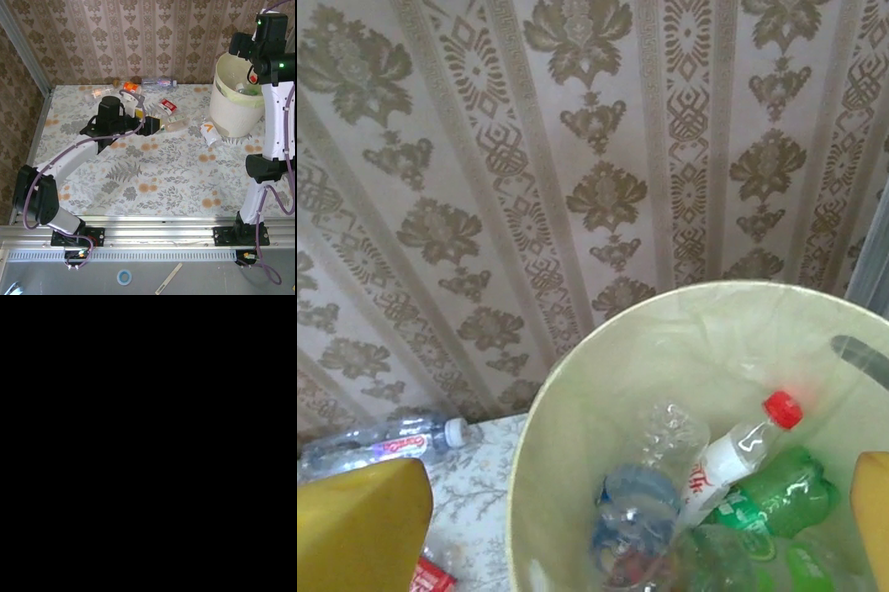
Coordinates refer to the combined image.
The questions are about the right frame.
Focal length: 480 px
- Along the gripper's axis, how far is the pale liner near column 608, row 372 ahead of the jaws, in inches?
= 8.1
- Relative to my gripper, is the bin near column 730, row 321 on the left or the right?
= right
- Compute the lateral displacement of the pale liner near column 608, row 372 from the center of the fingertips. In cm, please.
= 1.7 to the left
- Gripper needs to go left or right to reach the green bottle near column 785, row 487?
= right
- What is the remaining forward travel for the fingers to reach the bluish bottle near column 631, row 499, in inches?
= 8.0
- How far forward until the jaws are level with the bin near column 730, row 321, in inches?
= 9.4
